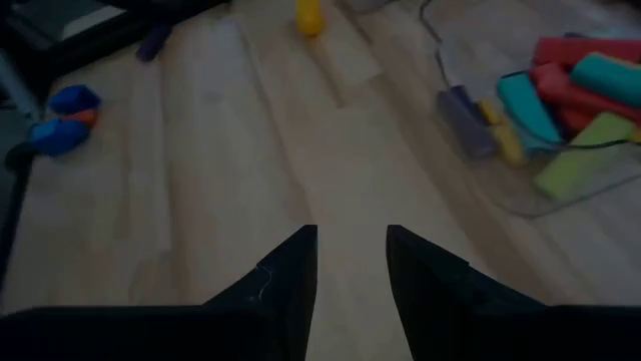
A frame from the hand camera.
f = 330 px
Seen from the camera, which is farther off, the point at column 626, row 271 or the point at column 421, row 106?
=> the point at column 421, row 106
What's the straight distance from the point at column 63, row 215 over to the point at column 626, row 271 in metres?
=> ~0.534 m
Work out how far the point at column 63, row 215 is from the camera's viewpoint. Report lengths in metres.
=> ~0.376 m
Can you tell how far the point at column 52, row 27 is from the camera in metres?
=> ~0.615 m
